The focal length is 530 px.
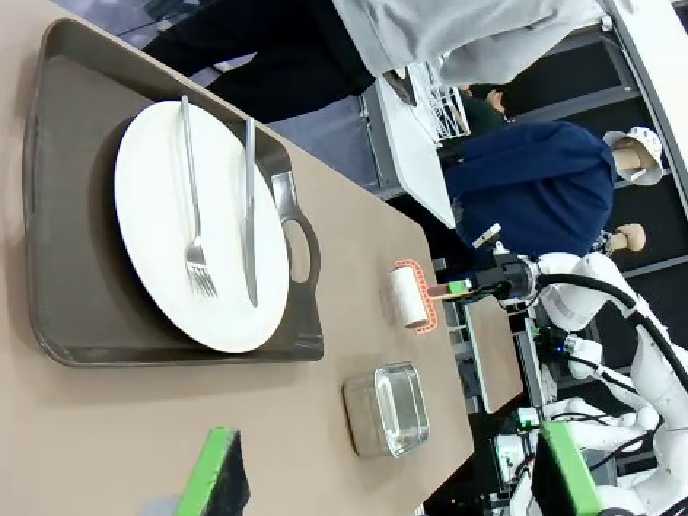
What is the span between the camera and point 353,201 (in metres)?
0.94

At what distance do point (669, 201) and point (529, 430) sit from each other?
96.05 inches

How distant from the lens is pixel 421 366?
103.3cm

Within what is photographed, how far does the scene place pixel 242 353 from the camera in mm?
518

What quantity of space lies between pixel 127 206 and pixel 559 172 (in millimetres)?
1710

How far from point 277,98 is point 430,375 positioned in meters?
0.73

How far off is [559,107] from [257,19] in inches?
138.95

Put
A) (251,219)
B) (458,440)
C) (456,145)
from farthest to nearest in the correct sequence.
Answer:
(456,145) > (458,440) > (251,219)

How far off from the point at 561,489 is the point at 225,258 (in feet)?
1.47

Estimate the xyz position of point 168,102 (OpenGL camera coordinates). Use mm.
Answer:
(-172, 151, -483)

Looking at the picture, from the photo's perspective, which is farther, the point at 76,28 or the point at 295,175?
the point at 295,175

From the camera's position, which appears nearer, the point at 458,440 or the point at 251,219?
the point at 251,219

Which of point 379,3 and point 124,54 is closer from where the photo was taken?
point 124,54

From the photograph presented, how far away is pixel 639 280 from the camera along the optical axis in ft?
12.08

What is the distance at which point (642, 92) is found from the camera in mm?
3670

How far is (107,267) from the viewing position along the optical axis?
1.285 feet

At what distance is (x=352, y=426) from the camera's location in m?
0.68

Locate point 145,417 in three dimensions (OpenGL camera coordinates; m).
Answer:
(-0.159, -0.123, -0.387)

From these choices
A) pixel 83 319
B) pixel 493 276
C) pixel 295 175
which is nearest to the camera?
pixel 83 319

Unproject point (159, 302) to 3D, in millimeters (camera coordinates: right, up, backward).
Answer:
(-149, -34, -410)

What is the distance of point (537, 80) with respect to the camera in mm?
4077

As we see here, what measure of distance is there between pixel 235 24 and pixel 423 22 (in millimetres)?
439

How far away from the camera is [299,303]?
0.64 metres
